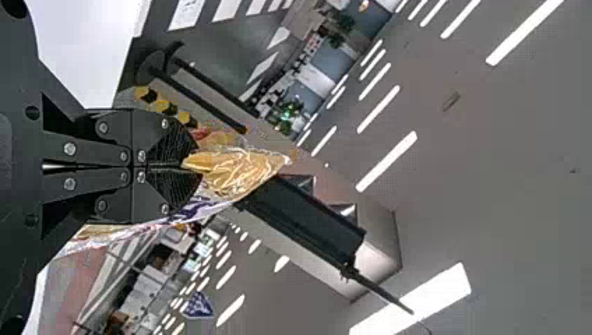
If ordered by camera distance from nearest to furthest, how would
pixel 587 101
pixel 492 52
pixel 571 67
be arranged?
pixel 587 101
pixel 571 67
pixel 492 52

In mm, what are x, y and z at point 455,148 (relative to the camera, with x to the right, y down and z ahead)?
(1642, -180, 3100)

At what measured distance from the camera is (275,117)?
36.073 ft

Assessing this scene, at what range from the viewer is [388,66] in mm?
8066

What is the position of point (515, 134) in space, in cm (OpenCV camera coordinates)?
(180.8, -25.9, 246.9)

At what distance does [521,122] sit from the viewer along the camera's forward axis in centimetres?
250.5

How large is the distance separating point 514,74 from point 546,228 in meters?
1.891

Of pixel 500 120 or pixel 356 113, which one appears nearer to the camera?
pixel 500 120

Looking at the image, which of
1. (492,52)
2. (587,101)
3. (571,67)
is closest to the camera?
(587,101)

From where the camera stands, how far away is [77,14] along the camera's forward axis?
0.384 m

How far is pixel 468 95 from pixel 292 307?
3549 millimetres

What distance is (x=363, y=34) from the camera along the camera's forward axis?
41.704 ft

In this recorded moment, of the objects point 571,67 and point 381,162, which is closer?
point 571,67

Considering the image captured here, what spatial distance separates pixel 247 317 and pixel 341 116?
6160mm

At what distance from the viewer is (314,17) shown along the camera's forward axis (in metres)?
7.325

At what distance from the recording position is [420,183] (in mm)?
3269

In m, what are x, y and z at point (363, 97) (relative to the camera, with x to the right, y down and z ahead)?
(1.876, -1.925, 8.410)

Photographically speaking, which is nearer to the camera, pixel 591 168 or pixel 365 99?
pixel 591 168

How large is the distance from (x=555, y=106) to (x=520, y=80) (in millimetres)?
682

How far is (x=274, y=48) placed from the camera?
287.88 inches

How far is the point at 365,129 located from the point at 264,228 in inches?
166.73

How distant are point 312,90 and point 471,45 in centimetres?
993.7

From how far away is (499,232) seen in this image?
6.719 ft
